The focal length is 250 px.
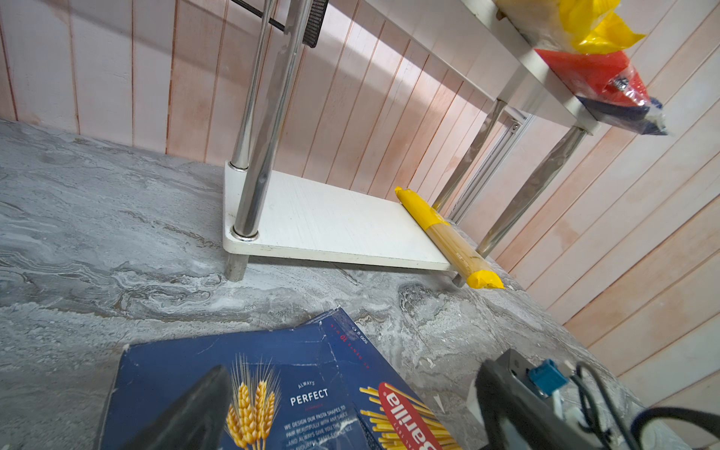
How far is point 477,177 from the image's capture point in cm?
87.8

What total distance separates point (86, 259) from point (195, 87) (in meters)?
0.321

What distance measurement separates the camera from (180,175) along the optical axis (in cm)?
41.6

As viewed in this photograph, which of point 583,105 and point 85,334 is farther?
point 583,105

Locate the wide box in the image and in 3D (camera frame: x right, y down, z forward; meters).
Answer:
[312, 374], at (-0.031, 0.099, 0.186)

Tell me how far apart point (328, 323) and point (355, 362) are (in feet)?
0.143

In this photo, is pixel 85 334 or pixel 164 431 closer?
pixel 164 431

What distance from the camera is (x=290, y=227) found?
31.9 cm

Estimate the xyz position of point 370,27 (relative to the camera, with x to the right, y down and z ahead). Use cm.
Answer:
(3.3, -37.6, 49.6)

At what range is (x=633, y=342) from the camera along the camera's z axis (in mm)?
574

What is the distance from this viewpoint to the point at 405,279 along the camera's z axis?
0.466 metres

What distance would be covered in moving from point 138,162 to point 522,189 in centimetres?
64.4

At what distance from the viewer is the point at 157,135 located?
454 millimetres

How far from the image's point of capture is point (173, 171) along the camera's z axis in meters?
0.414

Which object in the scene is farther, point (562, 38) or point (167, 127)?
point (167, 127)

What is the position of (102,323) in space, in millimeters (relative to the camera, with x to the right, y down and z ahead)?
(-213, 74, 214)

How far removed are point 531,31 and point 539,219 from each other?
0.662 metres

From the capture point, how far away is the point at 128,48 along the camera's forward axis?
381mm
